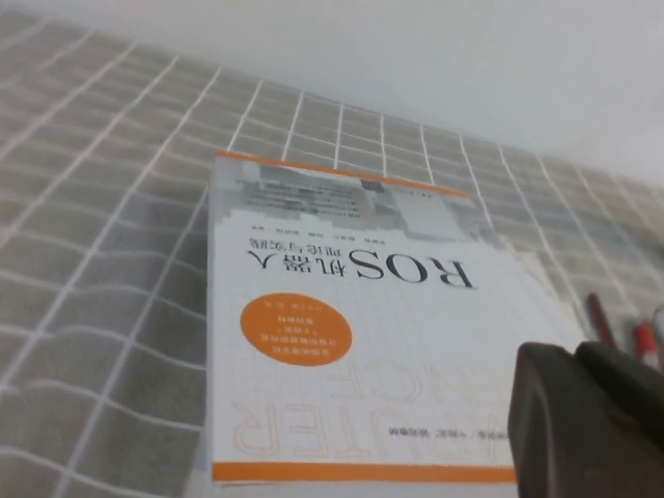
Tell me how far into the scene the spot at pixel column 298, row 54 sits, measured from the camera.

74 centimeters

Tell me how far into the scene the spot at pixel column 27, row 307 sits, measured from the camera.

34 centimeters

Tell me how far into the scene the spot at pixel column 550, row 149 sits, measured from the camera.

77 centimeters

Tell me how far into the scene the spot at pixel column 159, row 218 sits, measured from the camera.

44 centimeters

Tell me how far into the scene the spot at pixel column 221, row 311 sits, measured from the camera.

28 centimeters

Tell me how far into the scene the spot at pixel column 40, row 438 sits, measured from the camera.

27 centimeters

